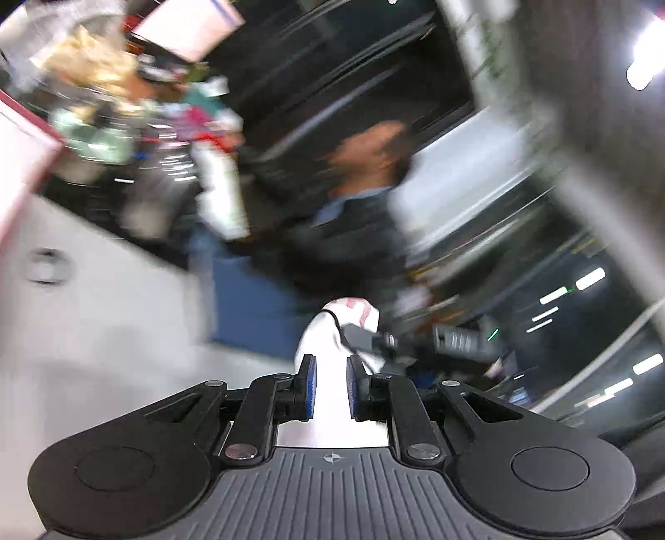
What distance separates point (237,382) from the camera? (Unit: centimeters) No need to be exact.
About 44cm from the camera.
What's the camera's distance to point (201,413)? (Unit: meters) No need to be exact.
Estimated at 0.07m.
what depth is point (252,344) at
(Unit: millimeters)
It's 525mm away.
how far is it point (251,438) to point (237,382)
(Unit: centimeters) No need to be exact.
Somewhere around 41cm.
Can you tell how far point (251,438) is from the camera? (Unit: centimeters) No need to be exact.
About 7cm.
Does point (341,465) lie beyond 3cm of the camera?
Yes.
